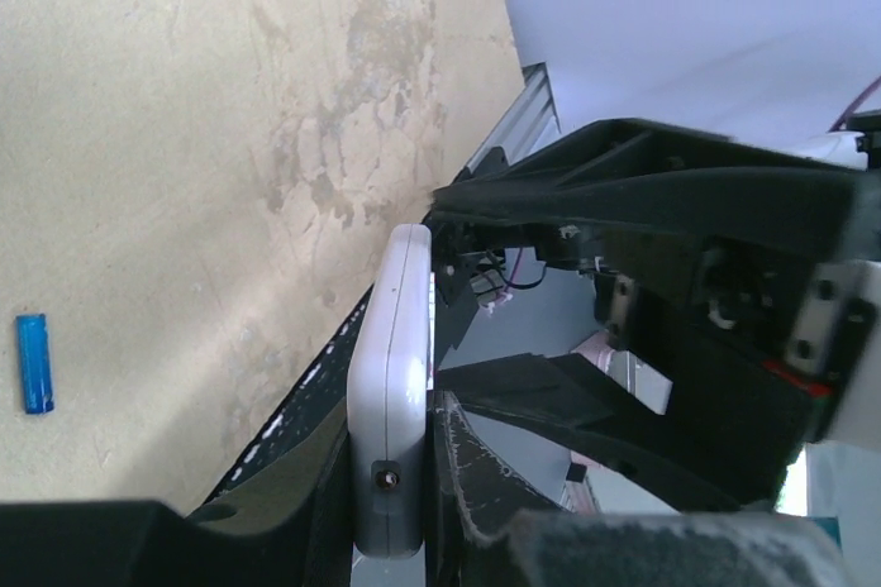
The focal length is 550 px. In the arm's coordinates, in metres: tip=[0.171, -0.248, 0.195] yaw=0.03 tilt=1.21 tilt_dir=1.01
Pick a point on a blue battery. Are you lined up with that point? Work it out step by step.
Blue battery: pixel (32, 332)
Where the gripper would land, going straight down: (78, 370)
Gap right in the image ≈ -0.023 m
Gap up in the image ≈ 0.018 m
Image right, in the arm's axes = (cos(yaw), sin(yaw)) = (cos(0.03), sin(0.03)) = (1.000, 0.030)
Image up, in the arm's axes = (-sin(yaw), cos(yaw)) = (-0.030, 1.000)
Move = gap right × image right + gap up × image up = -0.023 × (1.000, 0.030) + 0.018 × (-0.030, 1.000) = (-0.024, 0.017) m
Goal = tip + move = (0.171, -0.248) + (-0.024, 0.017) = (0.147, -0.231) m
Distance to move = √((-0.024)² + 0.017²) = 0.029 m
Lined up (within 0.02 m)? 0.029 ≥ 0.02, so no
